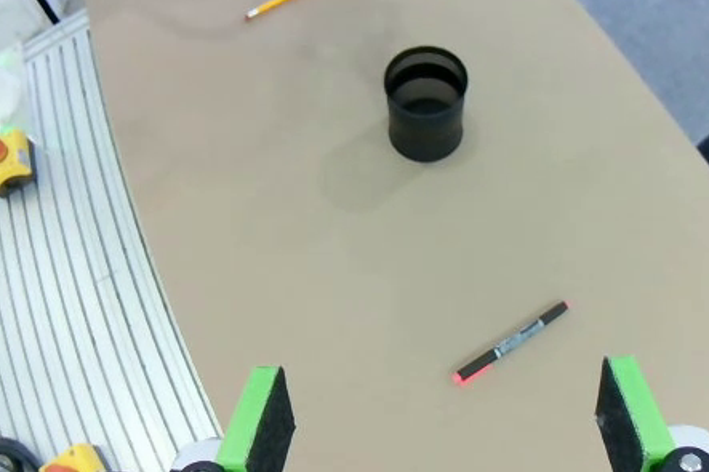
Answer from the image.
Lengthwise, the pen holder at (x=426, y=77) comes in at around 12 centimetres.
The distance between the lens and the pen holder at (x=426, y=77) is 59 centimetres.
The 3D distance between the pen holder at (x=426, y=77) and the marker at (x=511, y=341) comes to 28 centimetres.
In camera coordinates, the marker at (x=511, y=341) has a depth of 55 centimetres.
